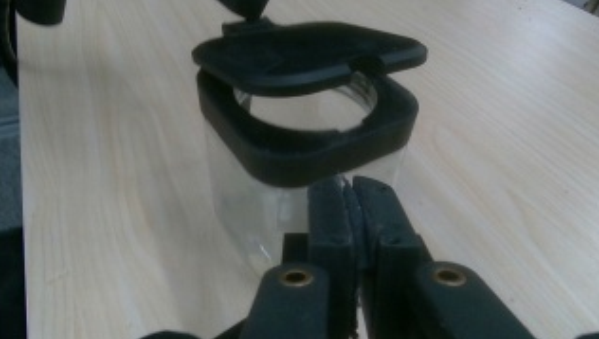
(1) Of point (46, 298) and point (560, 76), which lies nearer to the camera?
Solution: point (46, 298)
